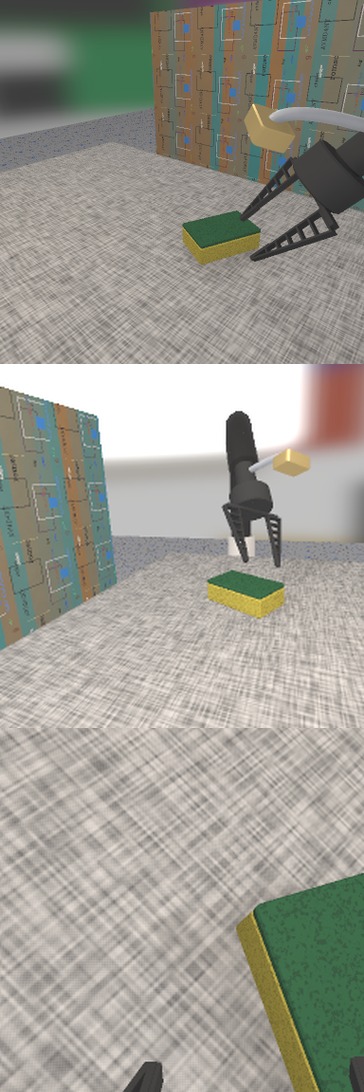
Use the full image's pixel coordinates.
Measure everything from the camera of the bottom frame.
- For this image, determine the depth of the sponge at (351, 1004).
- 18.6 centimetres
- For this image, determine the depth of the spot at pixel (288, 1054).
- 20.2 centimetres
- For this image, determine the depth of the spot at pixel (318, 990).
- 18.6 centimetres
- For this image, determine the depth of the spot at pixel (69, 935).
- 21.7 centimetres
